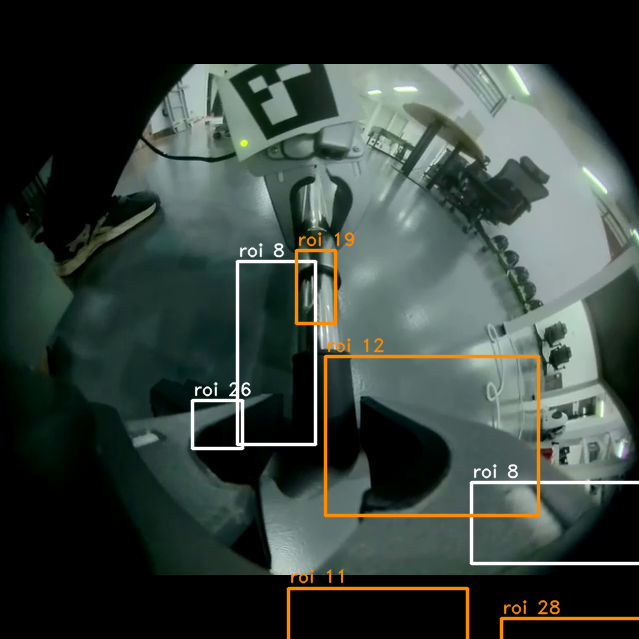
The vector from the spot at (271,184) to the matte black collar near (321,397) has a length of 18.2 centimetres.
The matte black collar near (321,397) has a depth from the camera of 8.3 centimetres.
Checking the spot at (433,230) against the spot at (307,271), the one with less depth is the spot at (307,271).
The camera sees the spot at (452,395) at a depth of 21.6 centimetres.
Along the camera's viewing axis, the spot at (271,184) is 10.9 centimetres out.
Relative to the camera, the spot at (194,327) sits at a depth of 14.8 centimetres.
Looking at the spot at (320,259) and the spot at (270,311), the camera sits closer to the spot at (320,259).
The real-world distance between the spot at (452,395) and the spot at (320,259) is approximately 33.5 centimetres.
